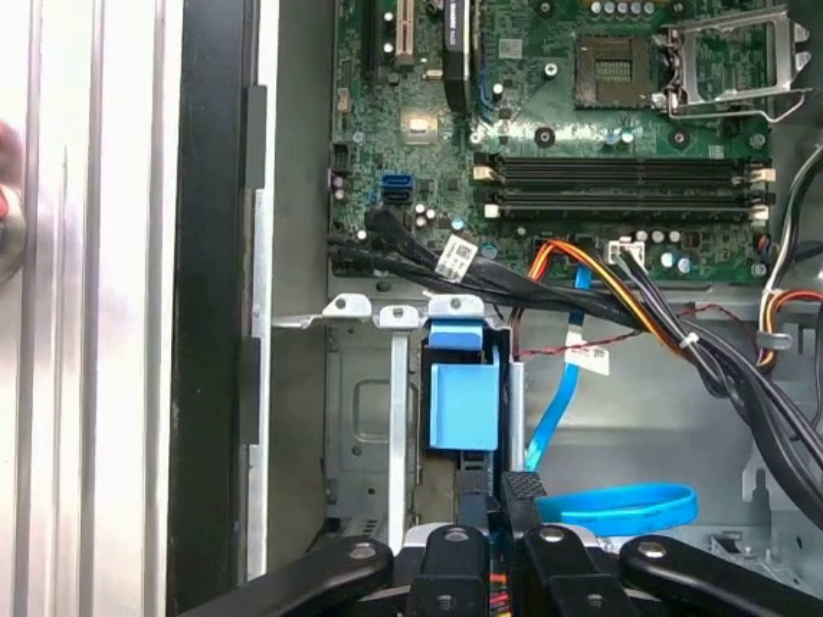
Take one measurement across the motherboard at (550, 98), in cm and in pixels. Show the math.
True size ≈ 23.5 cm
Opposite edges: (334, 90), (760, 106)
Size in the image = √((760 − 334)² + (106 − 90)²) = 426 px
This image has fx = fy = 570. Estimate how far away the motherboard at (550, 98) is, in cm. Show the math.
Depth = focal length × true size ÷ size in the image = 570 × 23.5 ÷ 426 = 31.4 cm
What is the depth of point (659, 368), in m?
0.33
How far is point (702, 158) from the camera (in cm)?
31.1
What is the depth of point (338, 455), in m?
0.33
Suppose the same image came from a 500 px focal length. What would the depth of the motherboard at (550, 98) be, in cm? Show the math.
Depth = focal length × true size ÷ size in the image = 500 × 23.5 ÷ 426 = 27.6 cm
